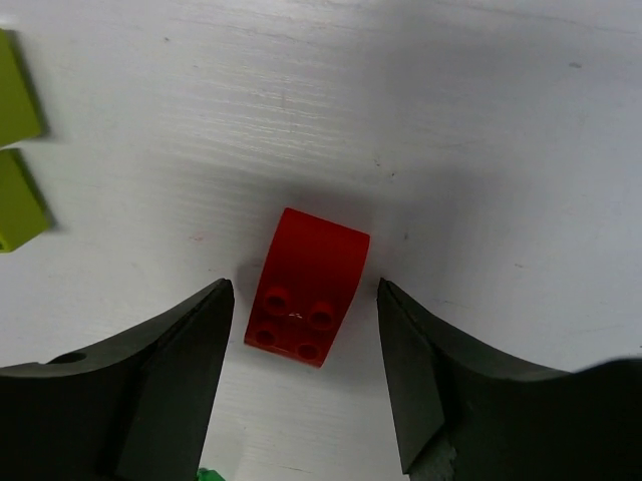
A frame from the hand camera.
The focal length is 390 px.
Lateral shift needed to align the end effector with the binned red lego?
0.4 cm right
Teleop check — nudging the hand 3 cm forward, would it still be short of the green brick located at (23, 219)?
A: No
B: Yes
A
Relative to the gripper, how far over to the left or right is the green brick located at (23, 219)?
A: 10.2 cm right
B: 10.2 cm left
B
